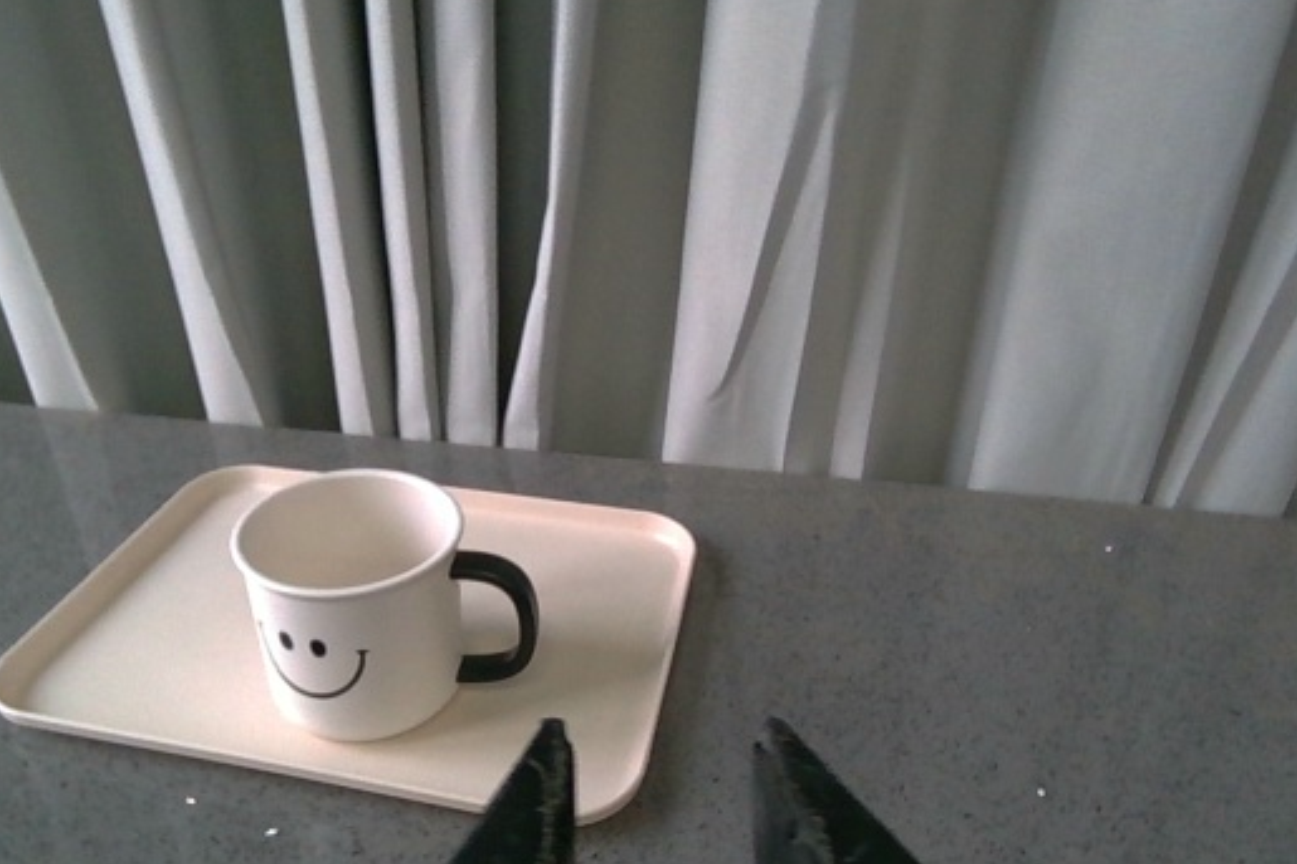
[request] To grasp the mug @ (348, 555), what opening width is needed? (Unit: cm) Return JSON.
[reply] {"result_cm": 10.2}
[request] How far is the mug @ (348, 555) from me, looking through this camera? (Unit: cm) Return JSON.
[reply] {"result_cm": 46.4}
